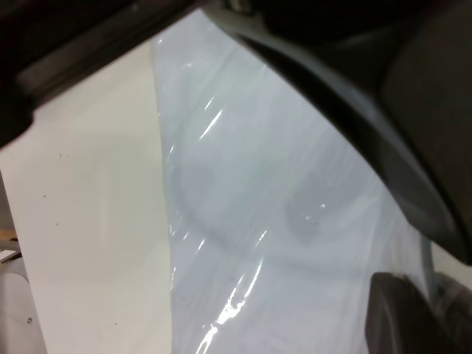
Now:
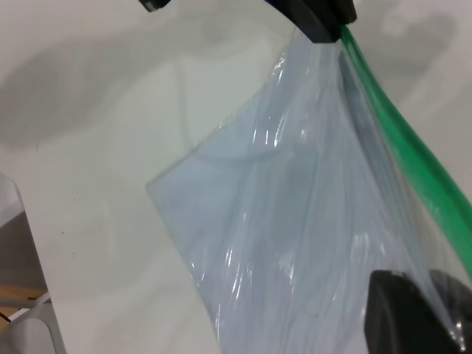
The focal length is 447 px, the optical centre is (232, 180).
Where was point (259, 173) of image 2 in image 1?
[311, 151]
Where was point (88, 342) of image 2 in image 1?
[75, 339]
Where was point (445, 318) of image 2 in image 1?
on the gripper
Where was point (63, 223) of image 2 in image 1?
[50, 186]
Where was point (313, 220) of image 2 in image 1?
[382, 223]
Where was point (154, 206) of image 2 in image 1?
[167, 179]
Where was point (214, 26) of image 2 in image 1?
out of view
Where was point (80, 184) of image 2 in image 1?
[74, 140]
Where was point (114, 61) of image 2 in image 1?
out of view
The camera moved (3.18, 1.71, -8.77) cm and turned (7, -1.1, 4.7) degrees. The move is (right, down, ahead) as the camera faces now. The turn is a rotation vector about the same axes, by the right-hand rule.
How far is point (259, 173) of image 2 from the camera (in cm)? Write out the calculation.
Same point in image 1: (311, 151)
Lens distortion: small
Without the rotation = (311, 151) rotated by (-7, 1.1, -4.7) degrees = (319, 199)
Disparity in x = 319 - 259 = 60 px
Pixels from centre = 319 - 232 = 87 px
Depth = (focal length · move right - pixels from centre · move ahead) / disparity = (447 · 3.18 - 87 · (-8.77)) / 60 = (1421.46 - (-762.99)) / 60 = 2184.45 / 60 = 36.4 cm
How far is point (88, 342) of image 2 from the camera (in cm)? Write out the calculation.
Same point in image 1: (75, 339)
Lens distortion: small
Without the rotation = (75, 339) rotated by (-7, 1.1, -4.7) degrees = (93, 415)
Disparity in y = 415 - 342 = 73 px
Pixels from centre = 415 - 180 = 235 px
Depth = (focal length · move down - pixels from centre · move ahead) / disparity = (447 · 1.71 - 235 · (-8.77)) / 73 = (764.37 - (-2060.95)) / 73 = 2825.32 / 73 = 38.7 cm
